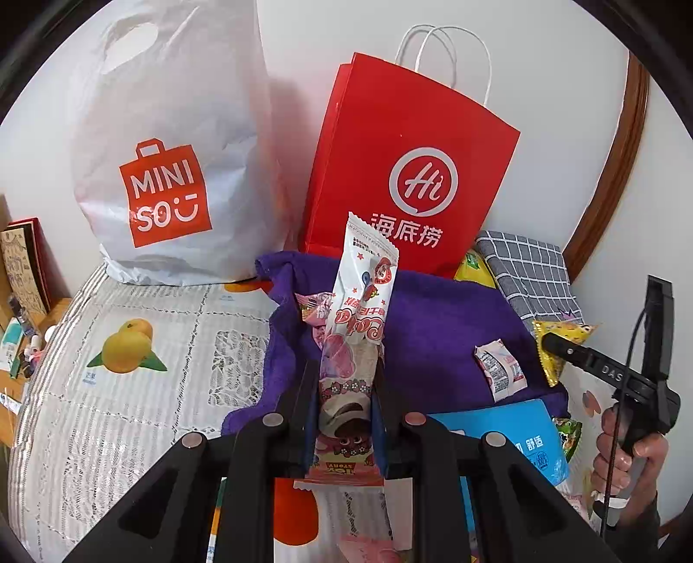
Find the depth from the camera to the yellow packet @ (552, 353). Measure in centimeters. 19.9 cm.
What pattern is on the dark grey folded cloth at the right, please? A white grid of checks
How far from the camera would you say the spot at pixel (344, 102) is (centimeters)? 19.8 cm.
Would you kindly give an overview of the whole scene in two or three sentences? The view looks over a surface covered with a patterned light cloth, where two shopping bags stand at the back against a pale wall. A purple towel and several colourful packets lie in front of them, and a black gripper holds one long packet in the middle. At the right, a person's hand holds another black gripping tool that is gripping a yellow packet.
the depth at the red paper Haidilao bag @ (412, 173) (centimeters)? 25.6 cm.
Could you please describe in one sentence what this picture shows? A black gripper holds a tall, colourful snack-style packet above a cloth-covered surface with shopping bags, a towel and other packets on it.
